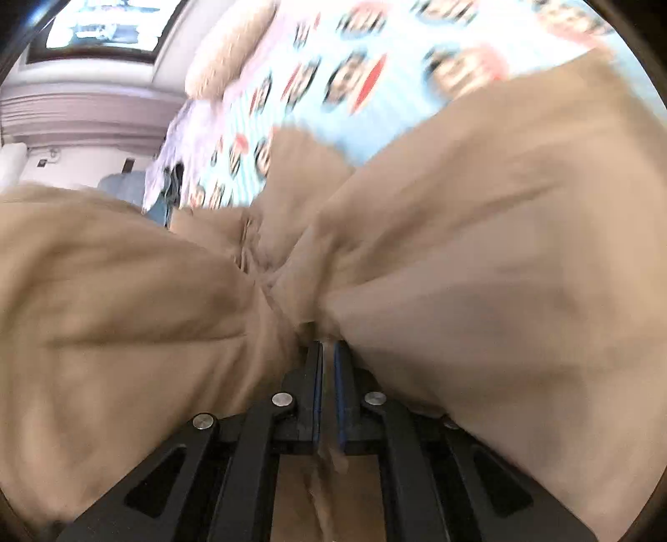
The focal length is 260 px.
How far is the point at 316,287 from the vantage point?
0.14 metres

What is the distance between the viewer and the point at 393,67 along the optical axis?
15.9 centimetres

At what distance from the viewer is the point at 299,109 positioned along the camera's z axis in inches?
10.08

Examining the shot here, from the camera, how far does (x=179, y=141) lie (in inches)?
39.36

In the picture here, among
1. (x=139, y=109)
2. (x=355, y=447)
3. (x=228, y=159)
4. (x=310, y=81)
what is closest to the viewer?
(x=355, y=447)

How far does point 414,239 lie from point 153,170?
1718mm

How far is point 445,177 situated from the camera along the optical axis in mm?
99

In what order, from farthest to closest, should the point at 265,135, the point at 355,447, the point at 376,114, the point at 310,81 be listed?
the point at 265,135, the point at 310,81, the point at 376,114, the point at 355,447

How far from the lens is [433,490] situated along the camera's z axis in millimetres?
40

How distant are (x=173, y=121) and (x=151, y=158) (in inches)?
33.06

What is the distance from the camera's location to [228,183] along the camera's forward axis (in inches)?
15.83

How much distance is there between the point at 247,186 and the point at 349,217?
263 mm

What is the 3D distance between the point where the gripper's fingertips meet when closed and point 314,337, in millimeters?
12

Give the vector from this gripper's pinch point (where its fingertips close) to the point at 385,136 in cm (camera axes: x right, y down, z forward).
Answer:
(4.6, -15.1, 4.3)

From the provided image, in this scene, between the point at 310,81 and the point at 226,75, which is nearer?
the point at 310,81

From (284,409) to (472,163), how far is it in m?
0.12

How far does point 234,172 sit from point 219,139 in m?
0.16

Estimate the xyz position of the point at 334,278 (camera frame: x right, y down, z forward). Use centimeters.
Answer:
(0.5, -0.3, 13.5)

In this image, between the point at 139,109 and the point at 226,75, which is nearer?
the point at 226,75

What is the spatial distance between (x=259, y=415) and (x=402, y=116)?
0.21 meters

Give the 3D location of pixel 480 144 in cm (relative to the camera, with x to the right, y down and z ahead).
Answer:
(7.1, -6.4, 8.9)

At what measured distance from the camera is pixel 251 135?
342mm

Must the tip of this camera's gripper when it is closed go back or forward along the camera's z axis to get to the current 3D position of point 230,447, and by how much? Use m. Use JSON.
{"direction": "back", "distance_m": 0.070}

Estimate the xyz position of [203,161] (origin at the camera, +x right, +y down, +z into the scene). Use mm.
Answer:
(-322, -324, 567)

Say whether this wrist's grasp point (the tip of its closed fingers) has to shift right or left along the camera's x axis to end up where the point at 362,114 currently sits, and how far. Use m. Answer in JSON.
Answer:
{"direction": "right", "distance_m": 0.032}

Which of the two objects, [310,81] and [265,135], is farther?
[265,135]

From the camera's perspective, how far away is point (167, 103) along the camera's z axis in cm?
124.5
